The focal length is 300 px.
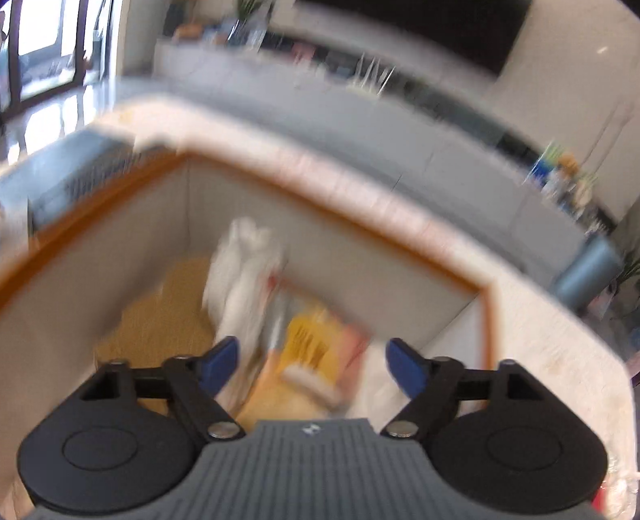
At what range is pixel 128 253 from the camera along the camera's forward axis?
14.5 cm

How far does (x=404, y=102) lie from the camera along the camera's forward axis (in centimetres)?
135.3

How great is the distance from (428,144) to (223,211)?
1.379 meters

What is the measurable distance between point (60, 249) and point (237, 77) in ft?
5.847

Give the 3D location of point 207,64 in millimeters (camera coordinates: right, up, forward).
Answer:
(-683, 1212, 1492)

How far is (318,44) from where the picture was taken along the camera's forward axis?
1417mm

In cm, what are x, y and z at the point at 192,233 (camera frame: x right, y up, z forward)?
(-8.7, 1.9, 19.5)

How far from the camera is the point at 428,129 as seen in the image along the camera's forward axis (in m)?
1.269

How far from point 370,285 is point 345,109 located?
144.0 centimetres

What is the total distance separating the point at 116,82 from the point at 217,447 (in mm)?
2414

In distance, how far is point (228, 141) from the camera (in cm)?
38.5

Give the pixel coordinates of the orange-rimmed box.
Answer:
(96, 200)

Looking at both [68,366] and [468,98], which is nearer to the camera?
[68,366]

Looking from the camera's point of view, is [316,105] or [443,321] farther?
[316,105]

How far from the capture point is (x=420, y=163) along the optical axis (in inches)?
54.40

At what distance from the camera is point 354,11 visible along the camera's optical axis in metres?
1.156

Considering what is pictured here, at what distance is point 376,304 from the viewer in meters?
0.172

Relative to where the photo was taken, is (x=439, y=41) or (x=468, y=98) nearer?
(x=439, y=41)
